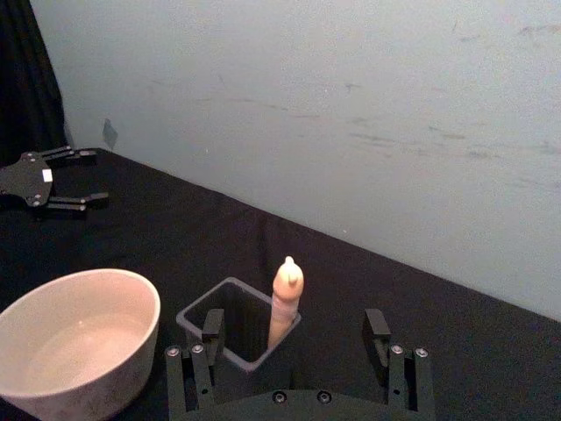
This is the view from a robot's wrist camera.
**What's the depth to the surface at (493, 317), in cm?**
approximately 38.1 cm

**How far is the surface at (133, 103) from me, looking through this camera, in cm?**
approximately 71.6 cm

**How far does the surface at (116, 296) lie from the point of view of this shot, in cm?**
approximately 33.8 cm

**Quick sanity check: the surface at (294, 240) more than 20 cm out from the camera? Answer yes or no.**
yes

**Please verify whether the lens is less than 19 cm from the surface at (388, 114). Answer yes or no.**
no

